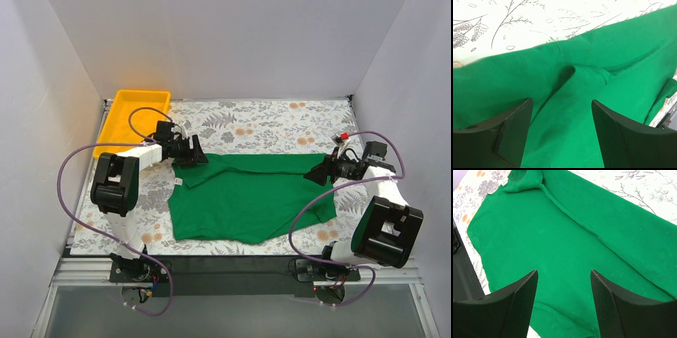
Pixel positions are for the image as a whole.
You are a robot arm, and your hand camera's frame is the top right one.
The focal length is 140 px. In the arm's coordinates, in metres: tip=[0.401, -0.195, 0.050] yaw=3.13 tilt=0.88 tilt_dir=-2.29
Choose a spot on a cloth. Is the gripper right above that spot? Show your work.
Cloth: at (568, 71)
Where the gripper would land: (550, 96)
Error right in the picture ≈ 0.029 m
Error up in the picture ≈ 0.027 m
Picture right, in the arm's axes = (cos(yaw), sin(yaw)) = (cos(3.13), sin(3.13)) = (-1.000, 0.012)
Picture up, in the arm's axes = (-sin(yaw), cos(yaw)) = (-0.012, -1.000)
Move = error right × picture right + error up × picture up = 0.029 × (-1.000, 0.012) + 0.027 × (-0.012, -1.000) = (-0.029, -0.027) m
Goal = tip + move = (0.401, -0.195) + (-0.029, -0.027) = (0.372, -0.222) m
Length of the move = √((-0.029)² + (-0.027)²) = 0.040 m
Lined up (within 0.02 m)? 0.040 ≥ 0.02, so no
